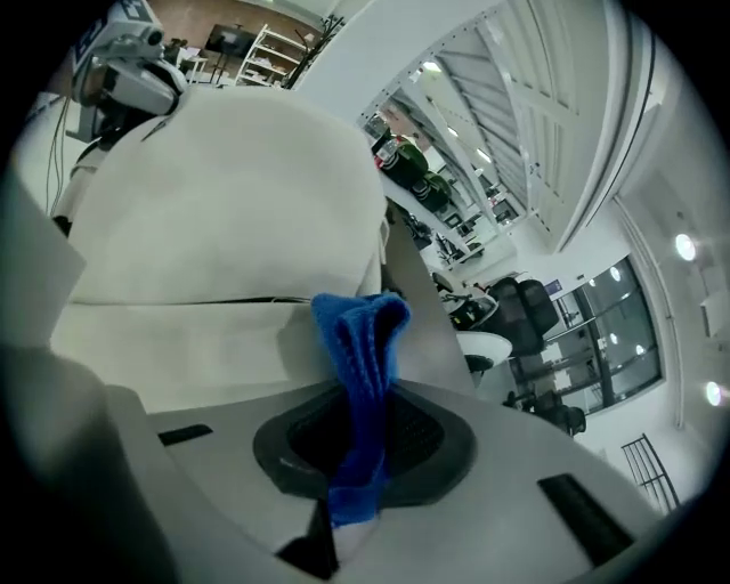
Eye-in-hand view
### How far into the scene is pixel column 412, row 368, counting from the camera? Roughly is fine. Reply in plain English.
In this image, the depth of pixel column 412, row 368 is roughly 285 mm.

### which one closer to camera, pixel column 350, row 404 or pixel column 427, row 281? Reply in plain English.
Between pixel column 350, row 404 and pixel column 427, row 281, the one closer to the camera is pixel column 350, row 404.

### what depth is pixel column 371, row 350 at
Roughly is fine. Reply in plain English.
The camera depth at pixel column 371, row 350 is 90 mm.

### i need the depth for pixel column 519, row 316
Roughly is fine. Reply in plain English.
The depth of pixel column 519, row 316 is 839 mm.

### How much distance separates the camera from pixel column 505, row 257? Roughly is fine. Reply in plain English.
The camera's distance to pixel column 505, row 257 comes out to 3898 mm.

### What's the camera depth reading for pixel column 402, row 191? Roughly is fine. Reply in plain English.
Relative to the camera, pixel column 402, row 191 sits at a depth of 1032 mm.

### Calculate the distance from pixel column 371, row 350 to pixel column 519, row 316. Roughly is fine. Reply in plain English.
The distance from pixel column 371, row 350 to pixel column 519, row 316 is 1178 mm.

